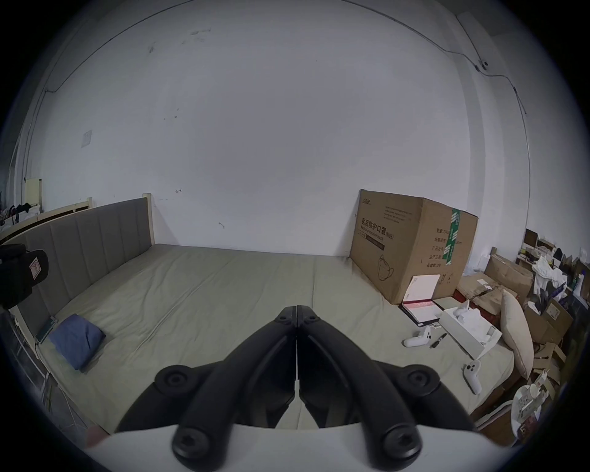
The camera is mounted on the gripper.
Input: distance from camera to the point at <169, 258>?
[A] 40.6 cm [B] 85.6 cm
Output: [B]
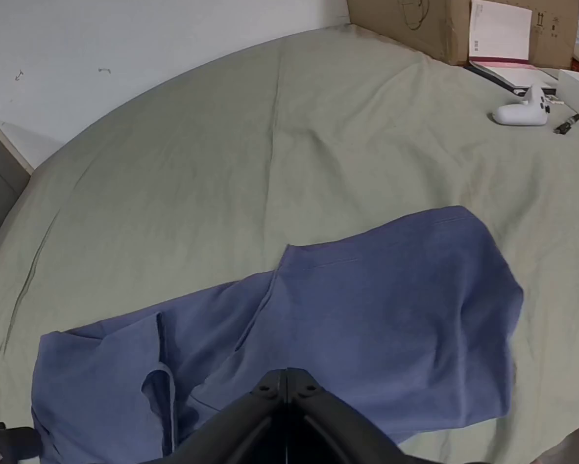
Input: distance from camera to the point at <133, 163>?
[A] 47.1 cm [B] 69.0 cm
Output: [A]
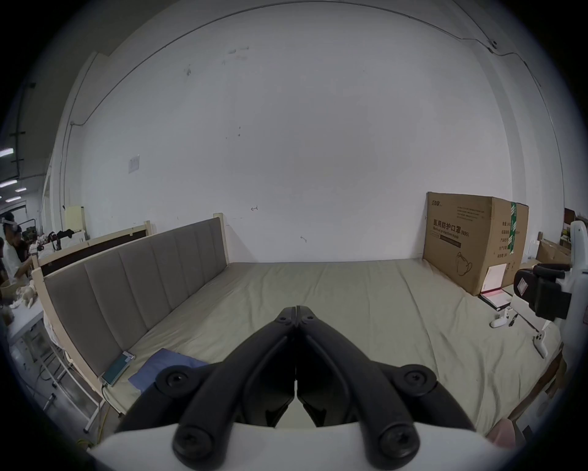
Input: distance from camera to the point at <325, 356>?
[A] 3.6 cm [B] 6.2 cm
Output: [B]
